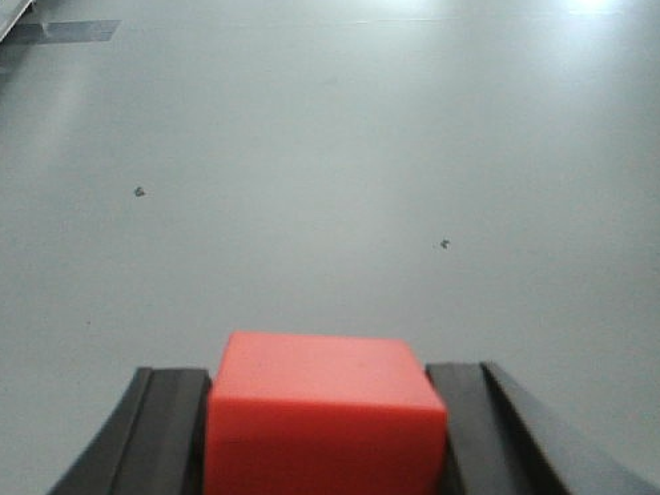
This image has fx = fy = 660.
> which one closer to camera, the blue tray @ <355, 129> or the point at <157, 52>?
I don't see the blue tray anywhere in the frame.
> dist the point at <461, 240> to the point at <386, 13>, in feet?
3.3 feet.
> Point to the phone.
No phone in view, so I can't say.
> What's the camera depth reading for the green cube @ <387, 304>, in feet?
I can't spot any green cube.
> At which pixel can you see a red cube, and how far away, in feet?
<325, 459>, 0.3 feet
